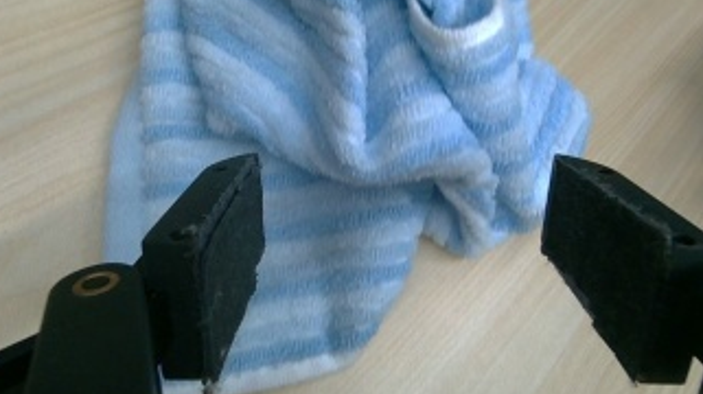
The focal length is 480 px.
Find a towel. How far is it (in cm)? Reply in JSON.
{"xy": [360, 93], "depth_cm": 13.7}
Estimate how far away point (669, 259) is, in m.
0.067
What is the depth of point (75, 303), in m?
0.062
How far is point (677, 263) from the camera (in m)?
0.067
